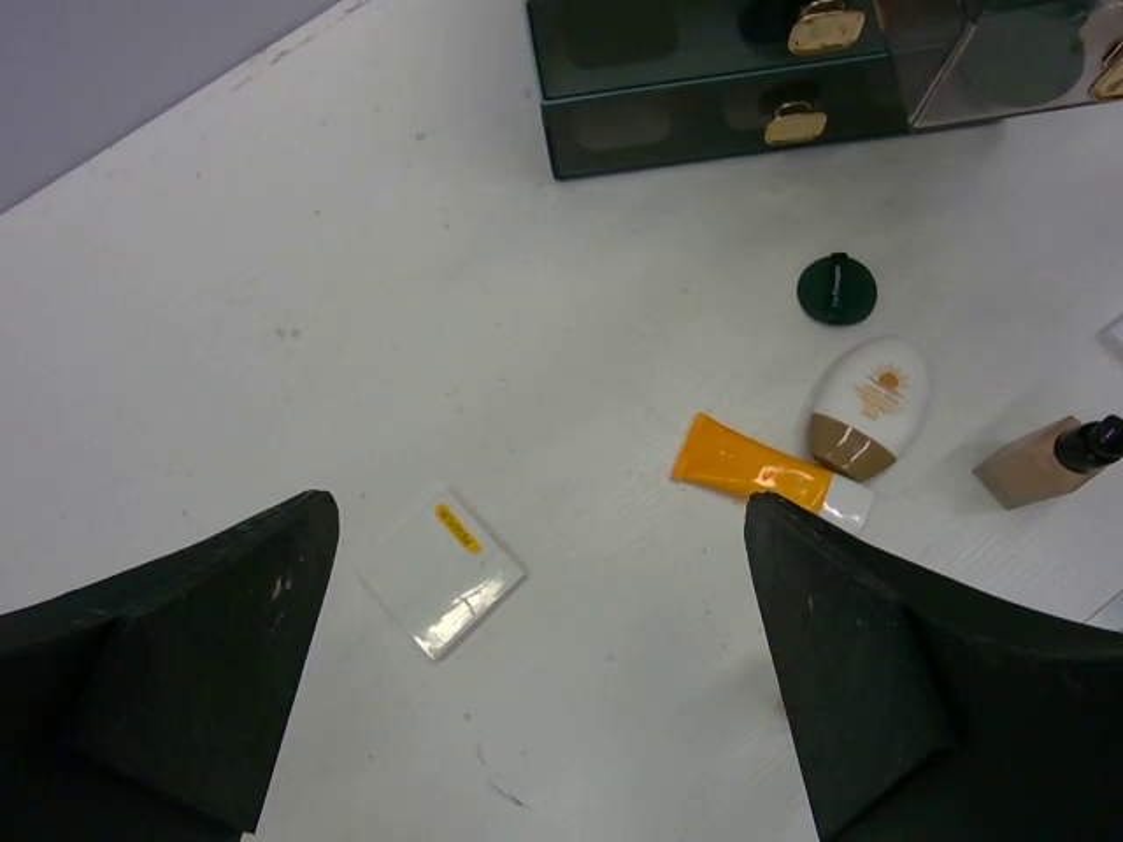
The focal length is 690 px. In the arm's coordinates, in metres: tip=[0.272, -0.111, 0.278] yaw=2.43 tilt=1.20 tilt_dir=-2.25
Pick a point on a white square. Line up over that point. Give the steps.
White square: pixel (439, 574)
Spot straight below the gripper: (598, 598)
Offset right in the image ≈ -0.096 m
Offset up in the image ≈ 0.013 m
Image right, in the arm's axes = (cos(yaw), sin(yaw)) = (cos(2.43), sin(2.43)) = (-0.757, 0.653)
Image up, in the arm's axes = (-sin(yaw), cos(yaw)) = (-0.653, -0.757)
Move = offset right * image right + offset up * image up = -0.096 * (-0.757, 0.653) + 0.013 * (-0.653, -0.757) = (0.064, -0.073) m
New position = tip + move = (0.272, -0.111) + (0.064, -0.073) = (0.336, -0.184) m
Length of the move = sqrt(0.064^2 + (-0.073)^2) = 0.097 m
Lined up to begin with (within 0.02 m)? 0.097 >= 0.02, so no
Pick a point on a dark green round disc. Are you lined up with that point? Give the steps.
Dark green round disc: pixel (836, 290)
Spot straight below the gripper: (598, 598)
Offset right in the image ≈ 0.161 m
Offset up in the image ≈ 0.194 m
Image right, in the arm's axes = (cos(yaw), sin(yaw)) = (cos(2.43), sin(2.43)) = (-0.757, 0.653)
Image up, in the arm's axes = (-sin(yaw), cos(yaw)) = (-0.653, -0.757)
Move = offset right * image right + offset up * image up = 0.161 * (-0.757, 0.653) + 0.194 * (-0.653, -0.757) = (-0.249, -0.042) m
New position = tip + move = (0.272, -0.111) + (-0.249, -0.042) = (0.023, -0.153) m
Length of the move = sqrt((-0.249)^2 + (-0.042)^2) = 0.253 m
Lined up (within 0.02 m)? 0.253 >= 0.02, so no
